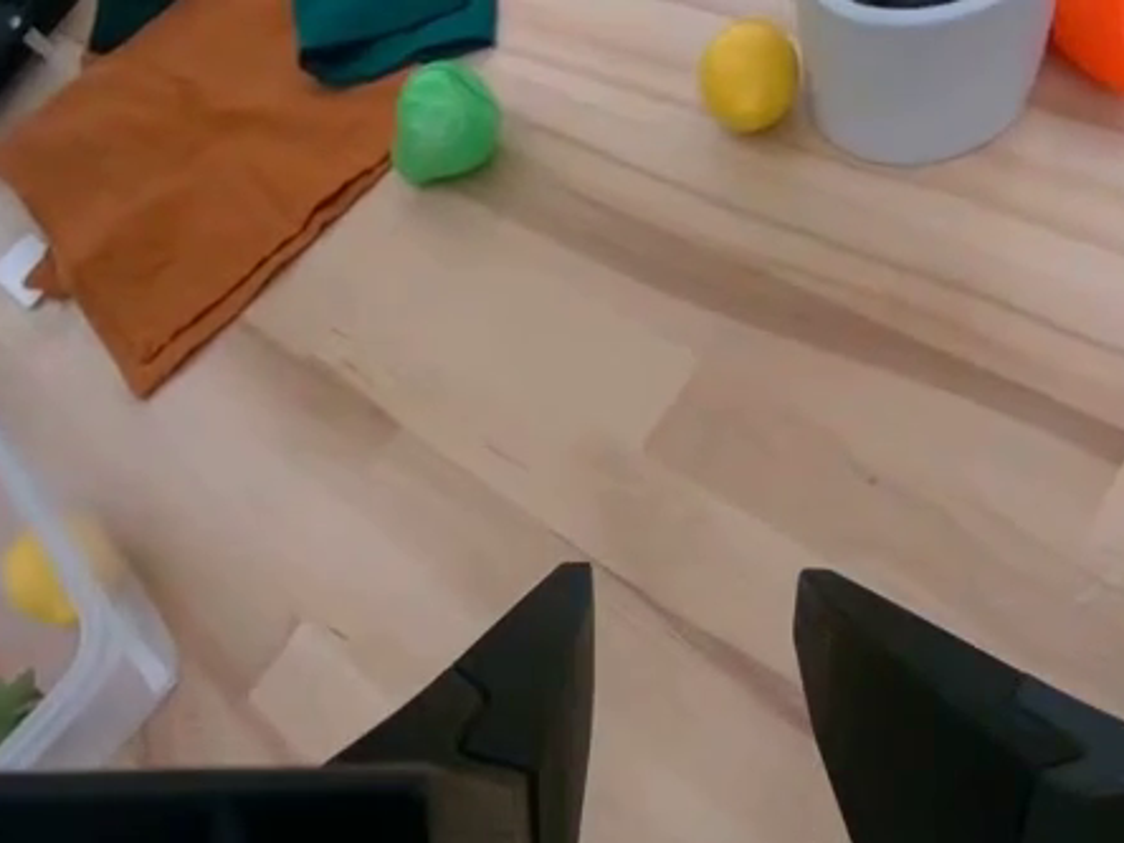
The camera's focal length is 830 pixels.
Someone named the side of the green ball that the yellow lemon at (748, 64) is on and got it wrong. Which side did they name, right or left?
left

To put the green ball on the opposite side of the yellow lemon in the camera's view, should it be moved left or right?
right

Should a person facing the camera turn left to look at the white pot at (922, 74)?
yes

